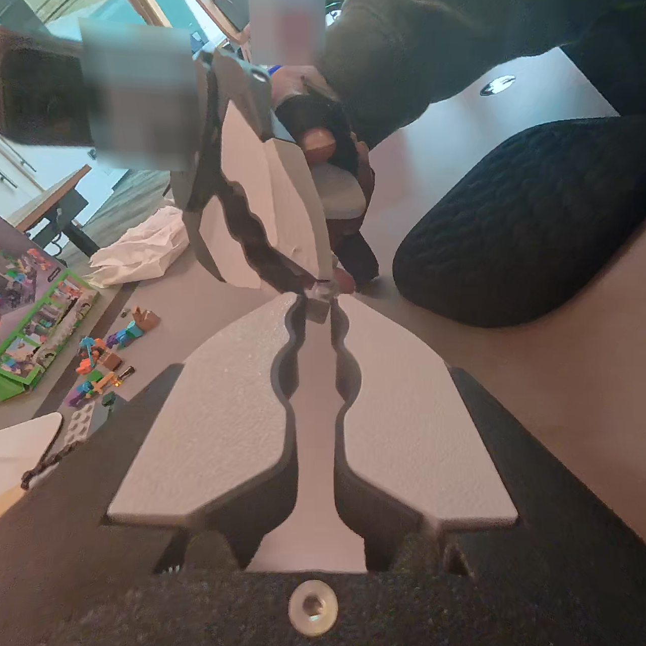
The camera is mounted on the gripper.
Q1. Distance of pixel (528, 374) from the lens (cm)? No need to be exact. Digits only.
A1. 20

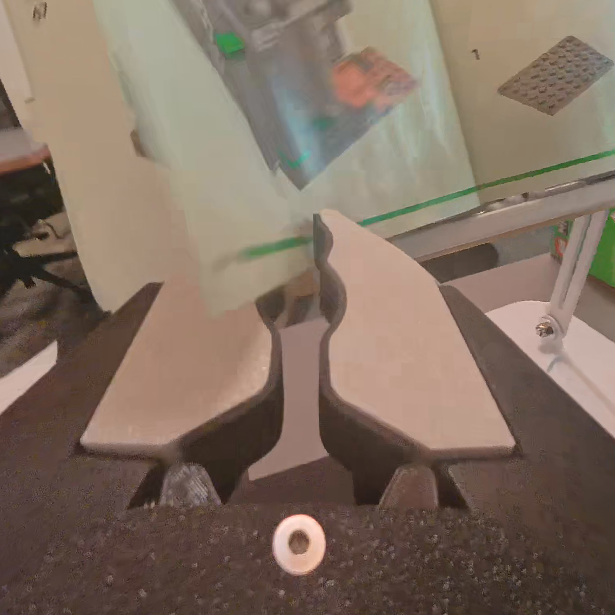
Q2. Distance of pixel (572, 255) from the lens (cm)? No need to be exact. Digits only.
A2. 30

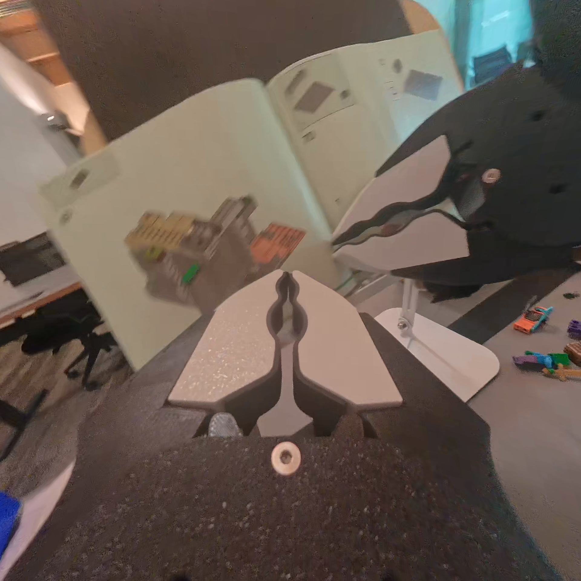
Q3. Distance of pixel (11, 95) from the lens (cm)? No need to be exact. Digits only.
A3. 279

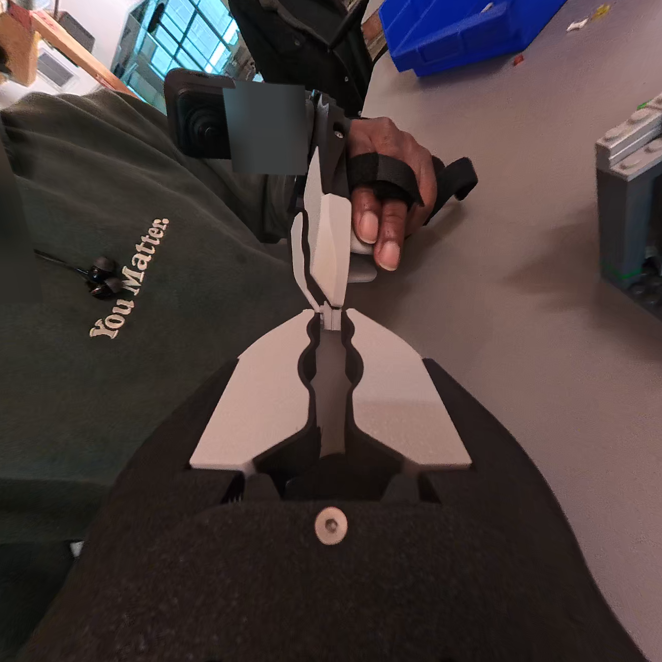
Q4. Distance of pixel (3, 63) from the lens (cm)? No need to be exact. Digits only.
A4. 375

